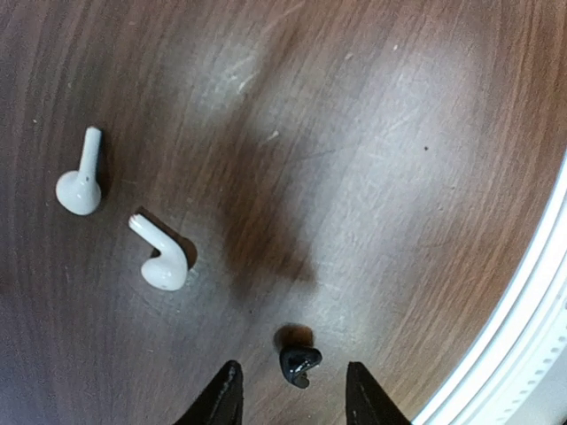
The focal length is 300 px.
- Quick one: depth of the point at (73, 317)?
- 0.114 m
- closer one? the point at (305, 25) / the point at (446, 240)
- The point at (305, 25)
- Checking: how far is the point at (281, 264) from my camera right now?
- 0.116 m
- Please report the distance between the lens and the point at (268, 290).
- 0.119 m
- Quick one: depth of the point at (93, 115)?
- 0.091 m
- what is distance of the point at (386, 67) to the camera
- 0.098 m
